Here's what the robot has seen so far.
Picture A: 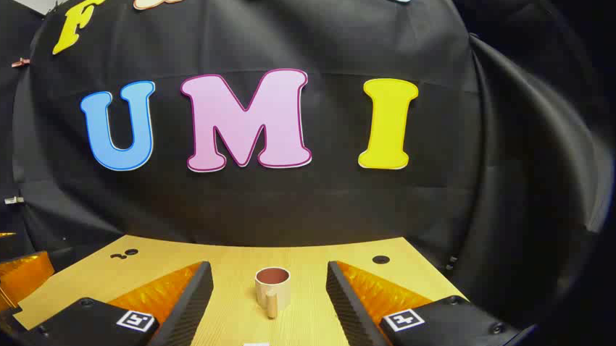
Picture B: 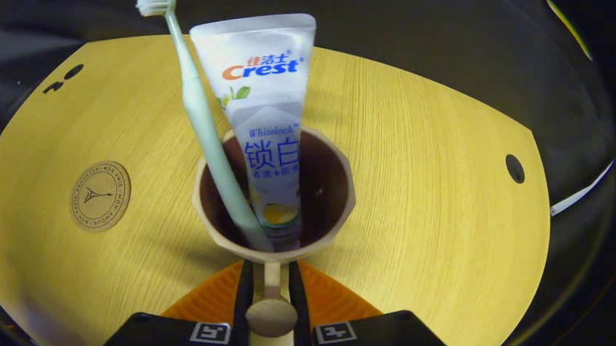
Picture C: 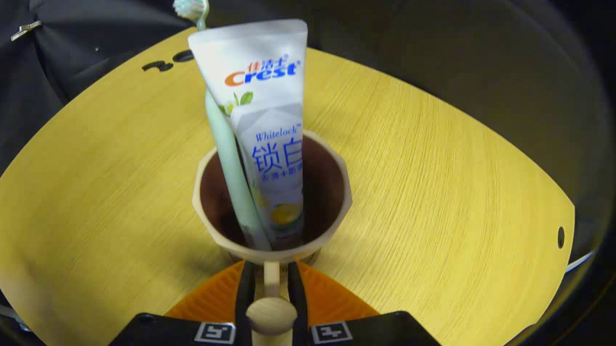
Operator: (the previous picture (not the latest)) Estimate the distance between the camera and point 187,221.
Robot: 7.3 inches
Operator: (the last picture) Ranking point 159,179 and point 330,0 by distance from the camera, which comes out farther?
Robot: point 330,0
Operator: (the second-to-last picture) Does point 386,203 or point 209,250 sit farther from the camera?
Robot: point 386,203
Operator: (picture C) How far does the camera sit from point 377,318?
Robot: 2.8 inches
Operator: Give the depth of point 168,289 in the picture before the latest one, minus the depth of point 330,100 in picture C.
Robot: -5.3 inches
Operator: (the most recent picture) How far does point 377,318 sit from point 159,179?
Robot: 9.1 inches
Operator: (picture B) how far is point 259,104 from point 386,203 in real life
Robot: 7.1 inches
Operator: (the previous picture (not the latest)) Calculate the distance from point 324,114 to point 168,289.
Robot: 10.1 inches
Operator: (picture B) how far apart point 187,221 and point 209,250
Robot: 1.4 inches
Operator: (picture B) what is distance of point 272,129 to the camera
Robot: 3.2 inches
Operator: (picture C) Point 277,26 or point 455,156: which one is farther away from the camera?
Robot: point 455,156
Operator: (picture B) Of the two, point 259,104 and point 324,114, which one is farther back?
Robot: point 324,114
